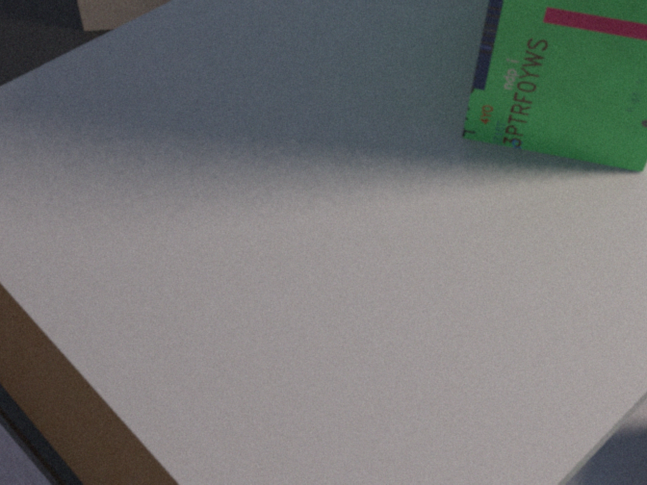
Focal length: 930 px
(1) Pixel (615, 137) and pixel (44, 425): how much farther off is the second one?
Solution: About 9.0 cm.
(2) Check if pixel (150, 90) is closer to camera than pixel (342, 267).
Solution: No.
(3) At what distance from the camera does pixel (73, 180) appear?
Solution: It's roughly 31.4 cm from the lens.
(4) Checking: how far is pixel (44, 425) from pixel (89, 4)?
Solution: It comes to 29.0 cm.
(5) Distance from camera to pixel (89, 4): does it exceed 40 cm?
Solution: Yes.
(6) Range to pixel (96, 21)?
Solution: The camera is 59.4 cm from pixel (96, 21).
